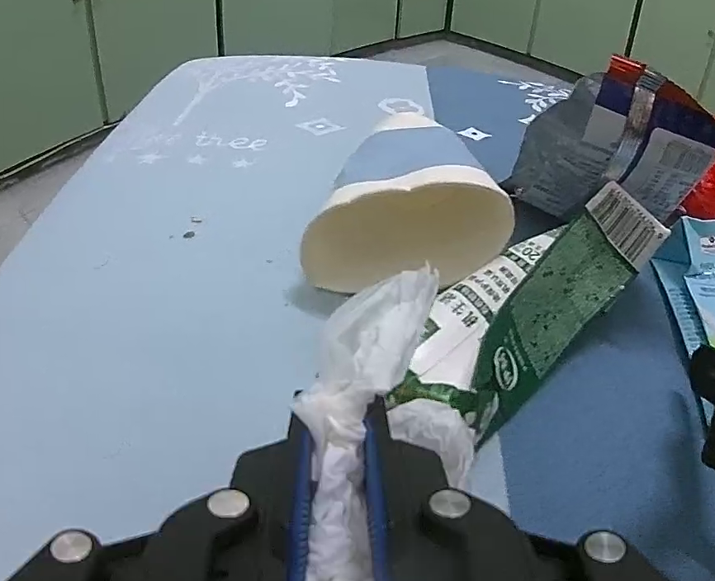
Nearer to camera: point (699, 521), or the crumpled white plastic bag at pixel (357, 403)?
(A) point (699, 521)
(B) the crumpled white plastic bag at pixel (357, 403)
=> B
I'm wondering how far the crumpled white plastic bag at pixel (357, 403) is from point (648, 507).
(A) 45cm
(B) 6cm
(C) 23cm
(D) 11cm
=> D
Work out how far point (585, 356) is from the camera's viewpoint.
(A) 134cm
(B) 36cm
(C) 19cm
(D) 70cm
=> C
Estimate the distance between the camera and point (173, 532).
(A) 2cm
(B) 7cm
(C) 4cm
(D) 11cm
=> B
How far does the camera sit from point (579, 522)?
(A) 21cm
(B) 14cm
=> B
distance from camera to point (389, 124)?
(A) 37cm
(B) 23cm
=> B
